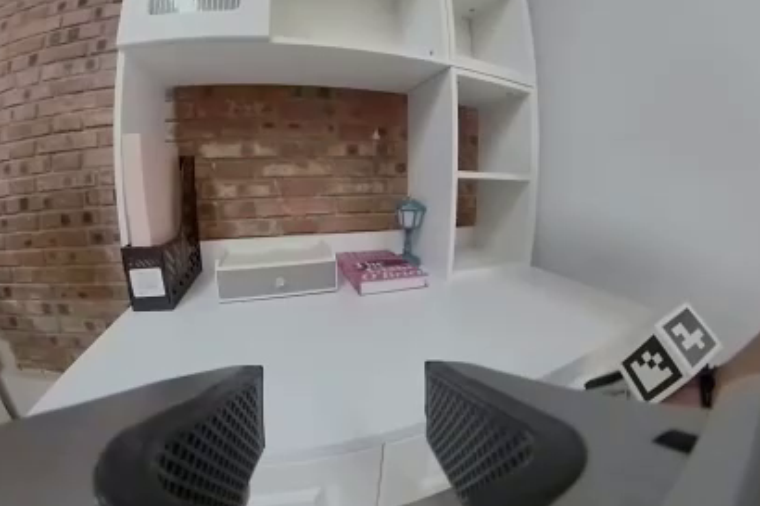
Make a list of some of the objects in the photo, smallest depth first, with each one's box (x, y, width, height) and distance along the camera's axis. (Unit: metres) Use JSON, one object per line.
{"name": "white drawer box", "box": [215, 241, 122, 61], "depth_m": 0.551}
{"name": "pink book", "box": [337, 250, 91, 45], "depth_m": 0.628}
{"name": "teal lantern", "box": [397, 198, 29, 67], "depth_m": 0.730}

